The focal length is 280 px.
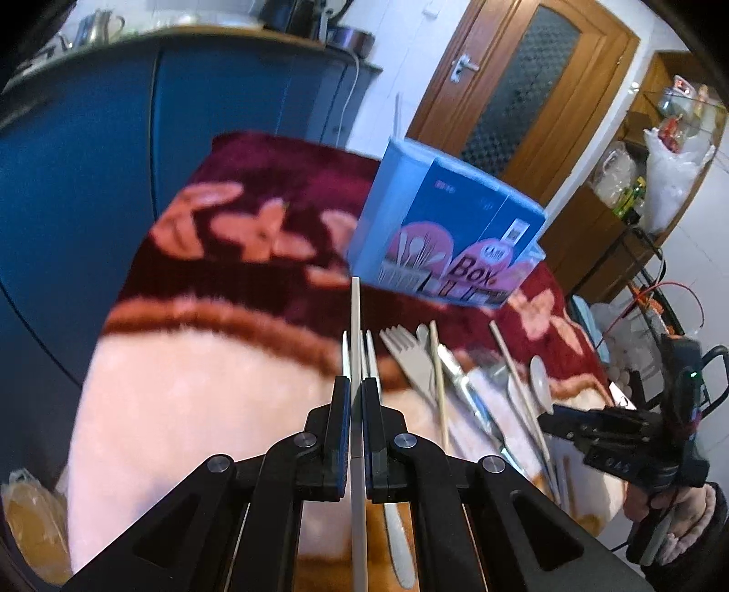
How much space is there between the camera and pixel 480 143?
3.834ft

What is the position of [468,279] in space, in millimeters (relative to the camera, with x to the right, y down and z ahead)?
(100, -29, 241)

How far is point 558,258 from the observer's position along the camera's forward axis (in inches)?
40.88

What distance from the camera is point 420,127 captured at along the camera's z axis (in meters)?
1.211

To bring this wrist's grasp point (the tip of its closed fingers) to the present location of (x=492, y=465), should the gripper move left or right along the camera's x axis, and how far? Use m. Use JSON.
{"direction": "right", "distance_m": 0.038}

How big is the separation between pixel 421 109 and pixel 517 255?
53.24 inches

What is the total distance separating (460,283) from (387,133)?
56.23 inches

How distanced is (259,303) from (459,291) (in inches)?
7.04

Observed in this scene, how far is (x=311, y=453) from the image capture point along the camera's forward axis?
0.075m

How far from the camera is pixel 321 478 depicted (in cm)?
6.8

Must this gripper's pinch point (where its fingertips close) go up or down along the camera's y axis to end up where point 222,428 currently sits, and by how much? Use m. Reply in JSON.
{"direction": "down", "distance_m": 0.029}

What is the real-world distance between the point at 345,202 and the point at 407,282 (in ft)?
0.465

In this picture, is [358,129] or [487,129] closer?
[487,129]

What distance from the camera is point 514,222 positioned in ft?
0.643

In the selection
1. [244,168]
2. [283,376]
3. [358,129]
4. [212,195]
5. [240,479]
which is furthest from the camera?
[358,129]

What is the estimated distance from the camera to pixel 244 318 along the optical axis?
178mm

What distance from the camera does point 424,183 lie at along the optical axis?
17.6cm

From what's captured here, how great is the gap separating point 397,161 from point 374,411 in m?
0.164

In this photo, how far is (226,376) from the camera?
151 mm

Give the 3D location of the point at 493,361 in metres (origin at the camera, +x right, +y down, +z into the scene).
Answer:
(0.119, 0.044, 0.225)

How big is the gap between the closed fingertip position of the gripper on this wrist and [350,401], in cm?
1.8

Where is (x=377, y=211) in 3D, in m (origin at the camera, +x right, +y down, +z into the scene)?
(0.015, -0.077, 0.207)

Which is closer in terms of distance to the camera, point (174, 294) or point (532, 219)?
point (174, 294)

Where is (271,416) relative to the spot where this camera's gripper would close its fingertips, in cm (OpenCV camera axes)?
(-4.9, 2.5, 1.6)

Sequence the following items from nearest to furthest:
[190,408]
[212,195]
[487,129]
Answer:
[190,408], [212,195], [487,129]

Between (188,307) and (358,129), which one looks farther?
(358,129)

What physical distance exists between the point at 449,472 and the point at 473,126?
1550 mm
